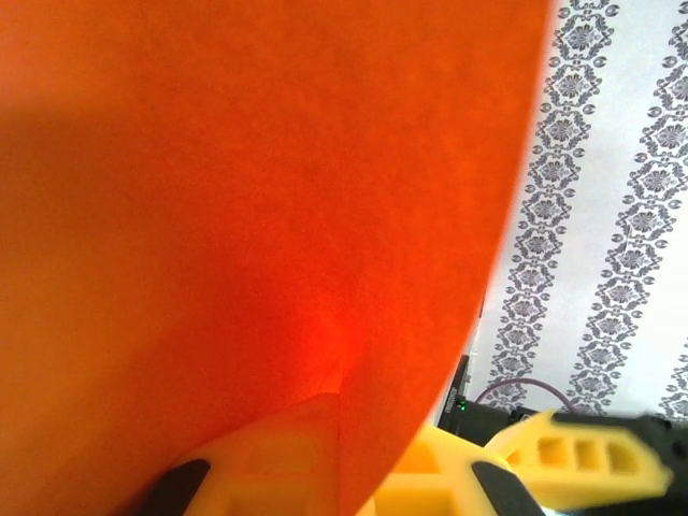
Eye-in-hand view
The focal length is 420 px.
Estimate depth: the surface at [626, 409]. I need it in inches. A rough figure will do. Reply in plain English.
It's about 28 inches away.
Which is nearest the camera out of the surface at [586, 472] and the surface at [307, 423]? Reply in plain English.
The closer one is the surface at [307, 423].
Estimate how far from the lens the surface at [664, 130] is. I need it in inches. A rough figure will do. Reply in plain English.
Roughly 22 inches from the viewpoint.
